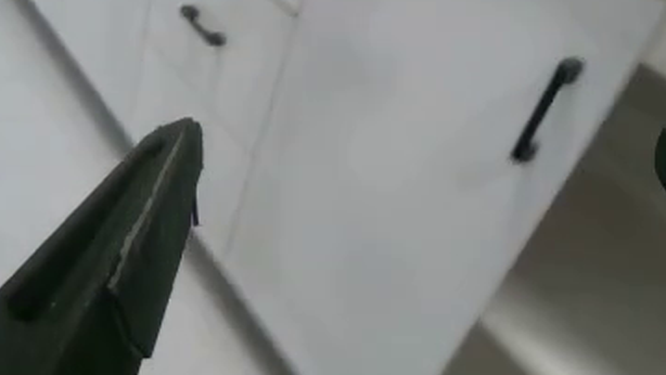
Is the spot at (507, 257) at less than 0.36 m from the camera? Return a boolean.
false
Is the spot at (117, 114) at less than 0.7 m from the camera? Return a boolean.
false
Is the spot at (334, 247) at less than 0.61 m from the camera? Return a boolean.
false
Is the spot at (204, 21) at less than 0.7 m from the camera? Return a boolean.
false
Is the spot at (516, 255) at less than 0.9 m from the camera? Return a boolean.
true
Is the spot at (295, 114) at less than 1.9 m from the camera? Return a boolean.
true
